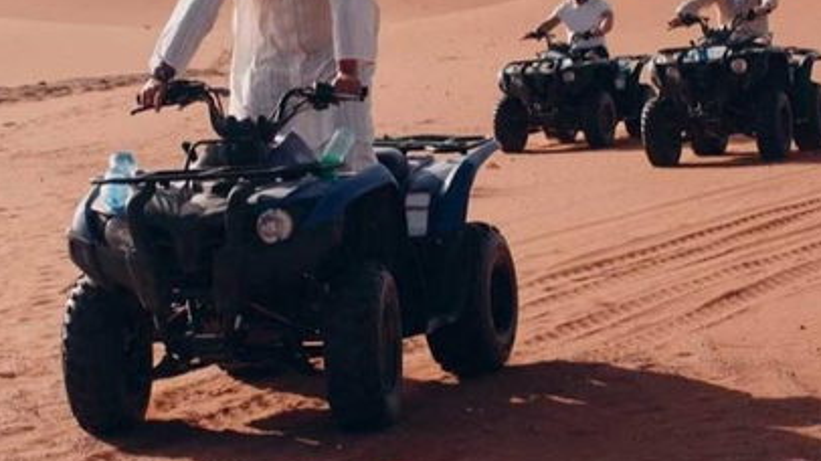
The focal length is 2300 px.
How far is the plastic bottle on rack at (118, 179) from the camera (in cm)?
775.4
